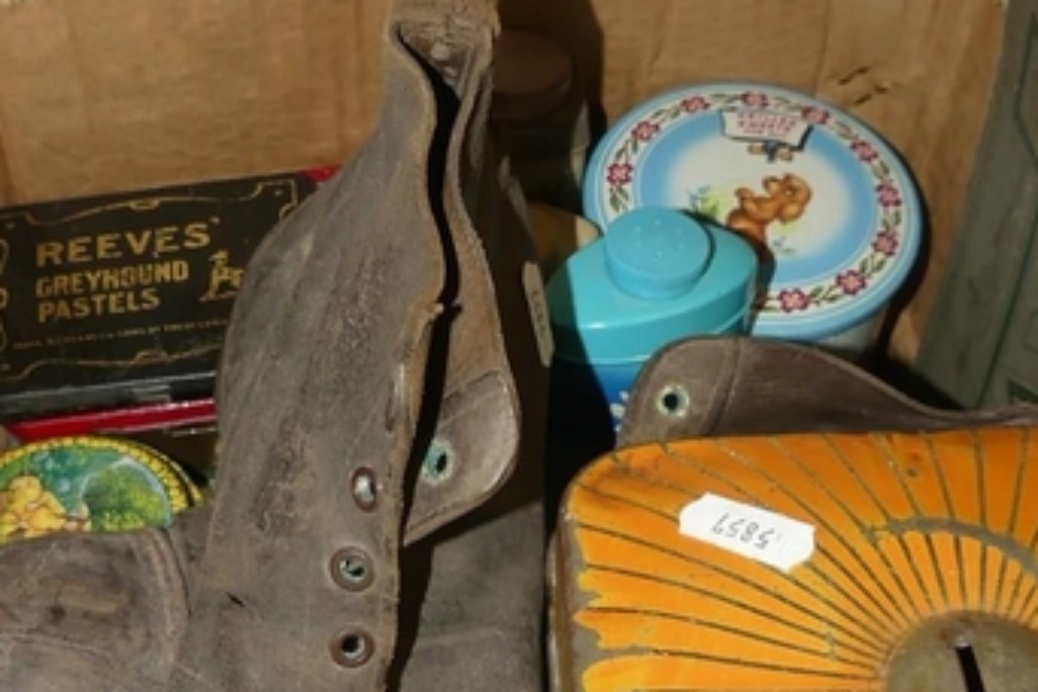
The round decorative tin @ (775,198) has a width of 99 millimeters.
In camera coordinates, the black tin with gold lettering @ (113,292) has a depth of 836 millimeters.
